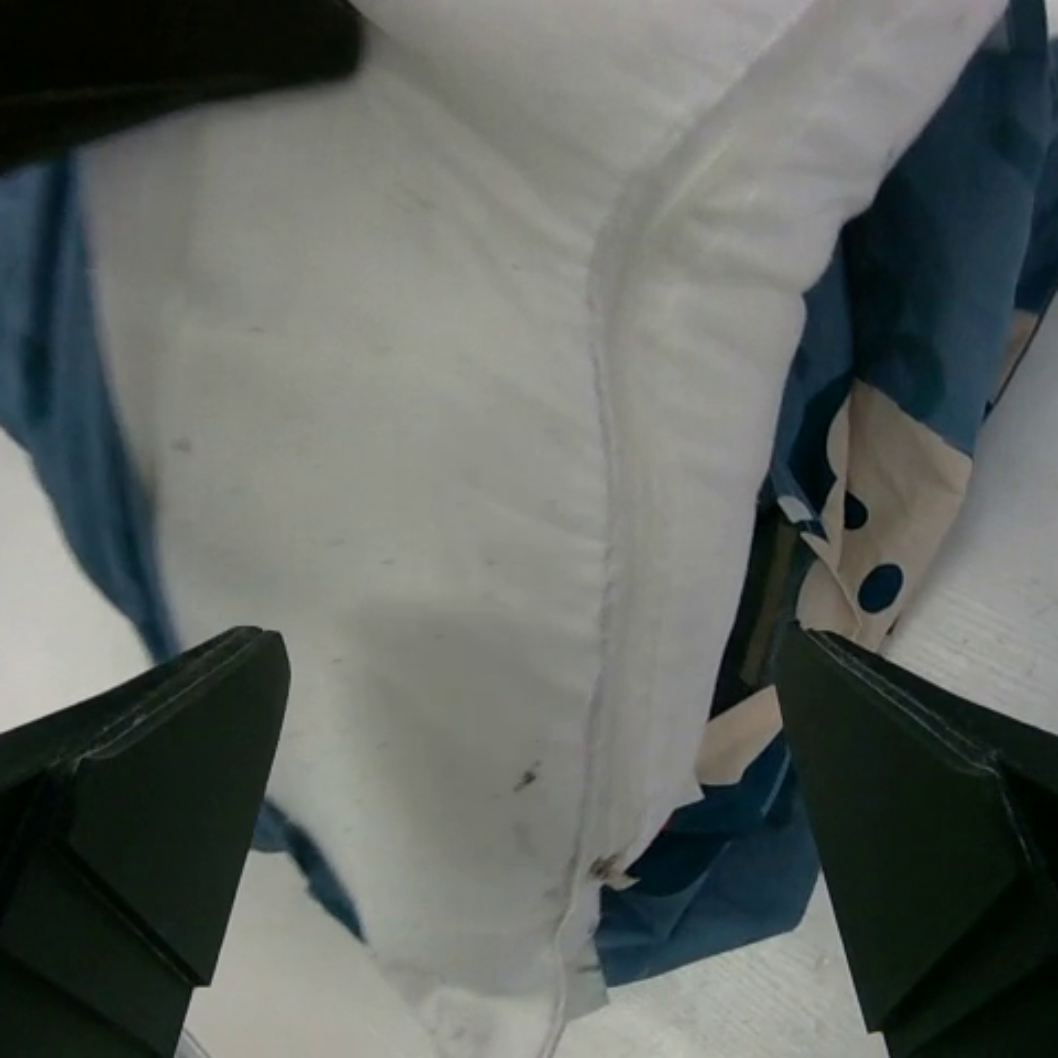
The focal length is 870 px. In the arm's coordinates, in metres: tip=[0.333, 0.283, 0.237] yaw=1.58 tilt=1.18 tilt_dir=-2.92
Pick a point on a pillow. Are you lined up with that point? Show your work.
Pillow: pixel (426, 441)
Spot straight below the gripper: (609, 659)
Error right in the image ≈ -0.028 m
Error up in the image ≈ 0.044 m
Image right, in the arm's axes = (cos(yaw), sin(yaw)) = (cos(1.58), sin(1.58)) = (-0.009, 1.000)
Image up, in the arm's axes = (-sin(yaw), cos(yaw)) = (-1.000, -0.009)
Move = error right × image right + error up × image up = -0.028 × (-0.009, 1.000) + 0.044 × (-1.000, -0.009) = (-0.044, -0.028) m
Goal = tip + move = (0.333, 0.283) + (-0.044, -0.028) = (0.289, 0.255) m
Length of the move = √((-0.044)² + (-0.028)²) = 0.052 m
Lined up (within 0.02 m)? 0.052 ≥ 0.02, so no
